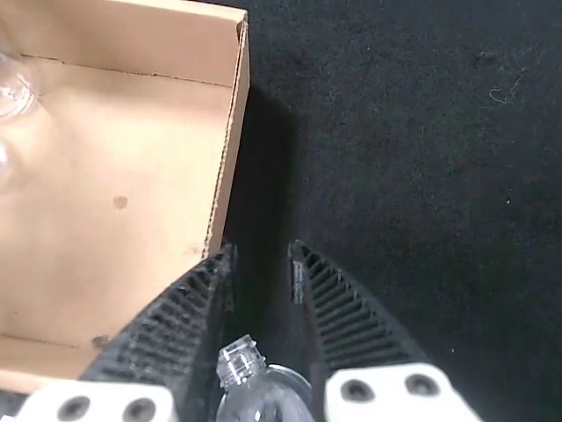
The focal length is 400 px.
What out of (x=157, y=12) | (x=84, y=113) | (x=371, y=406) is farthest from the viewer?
(x=84, y=113)

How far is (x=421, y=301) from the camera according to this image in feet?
0.591

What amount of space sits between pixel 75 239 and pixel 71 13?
0.097 metres

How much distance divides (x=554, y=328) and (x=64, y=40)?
10.25 inches

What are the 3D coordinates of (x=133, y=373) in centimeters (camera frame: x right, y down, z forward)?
(-3.0, 3.5, 8.3)

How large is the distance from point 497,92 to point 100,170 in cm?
20.2

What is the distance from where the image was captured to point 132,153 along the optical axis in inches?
7.58

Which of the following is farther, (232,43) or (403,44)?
(403,44)

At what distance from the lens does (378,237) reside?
0.611ft

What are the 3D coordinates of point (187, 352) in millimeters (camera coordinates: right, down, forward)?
(-20, 33, 90)

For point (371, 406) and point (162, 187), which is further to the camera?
point (162, 187)

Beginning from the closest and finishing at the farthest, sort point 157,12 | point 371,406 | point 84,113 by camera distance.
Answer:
point 371,406 → point 157,12 → point 84,113

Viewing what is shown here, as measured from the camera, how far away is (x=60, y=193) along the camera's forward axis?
0.188 meters

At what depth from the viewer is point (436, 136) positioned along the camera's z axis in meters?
0.198

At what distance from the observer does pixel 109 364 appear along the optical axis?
85mm

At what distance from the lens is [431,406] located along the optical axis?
0.075 m

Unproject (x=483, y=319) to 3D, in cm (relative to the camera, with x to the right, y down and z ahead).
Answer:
(9.3, 5.1, 17.9)

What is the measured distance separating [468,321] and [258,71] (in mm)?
156

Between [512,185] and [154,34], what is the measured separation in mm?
179

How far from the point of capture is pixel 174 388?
0.081 metres

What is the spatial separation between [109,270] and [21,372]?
0.056m

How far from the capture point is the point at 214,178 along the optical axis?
189mm

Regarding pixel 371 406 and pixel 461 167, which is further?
pixel 461 167
